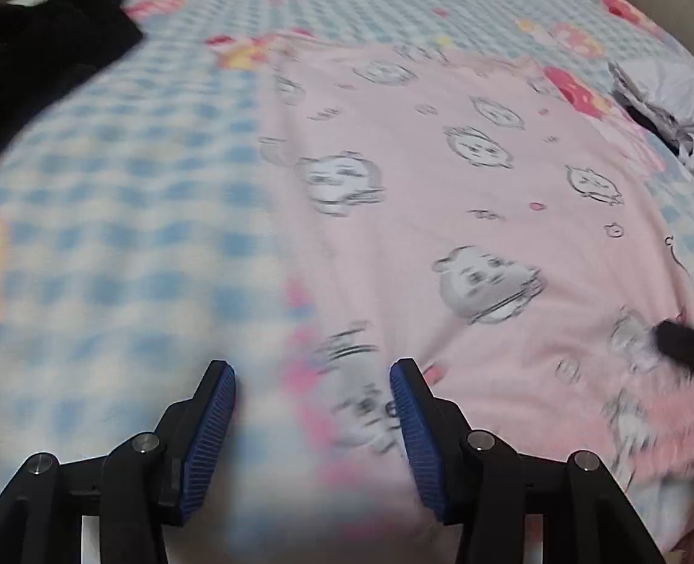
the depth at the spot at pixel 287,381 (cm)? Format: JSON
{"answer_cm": 11.4}
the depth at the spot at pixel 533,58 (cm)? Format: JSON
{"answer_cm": 35.6}
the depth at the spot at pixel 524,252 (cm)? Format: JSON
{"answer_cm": 15.6}
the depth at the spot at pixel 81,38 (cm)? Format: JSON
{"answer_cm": 22.3}
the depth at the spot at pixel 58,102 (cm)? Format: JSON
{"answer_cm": 19.7}
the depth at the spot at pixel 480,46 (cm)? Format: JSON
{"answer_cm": 35.6}
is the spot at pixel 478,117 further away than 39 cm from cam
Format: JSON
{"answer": false}
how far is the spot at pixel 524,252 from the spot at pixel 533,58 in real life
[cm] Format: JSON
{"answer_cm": 35.5}
